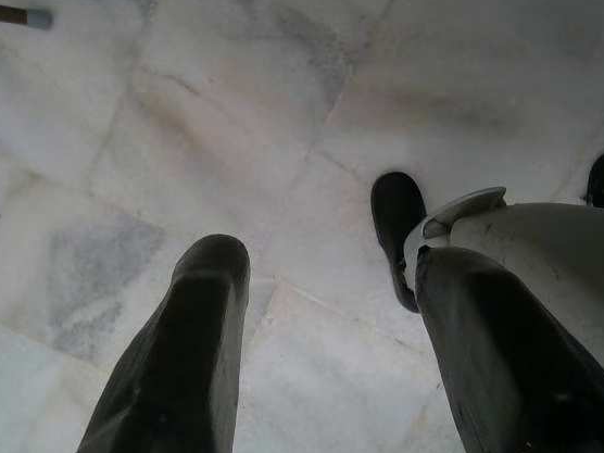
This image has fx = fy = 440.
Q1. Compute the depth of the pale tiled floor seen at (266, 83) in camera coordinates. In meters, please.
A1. 0.618

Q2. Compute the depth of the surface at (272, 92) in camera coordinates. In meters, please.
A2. 0.620

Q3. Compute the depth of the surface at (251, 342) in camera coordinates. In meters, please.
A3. 0.678

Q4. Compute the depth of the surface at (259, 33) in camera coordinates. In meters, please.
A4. 0.609

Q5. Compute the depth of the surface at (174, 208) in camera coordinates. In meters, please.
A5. 0.657

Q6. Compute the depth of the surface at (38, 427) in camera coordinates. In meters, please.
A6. 0.733

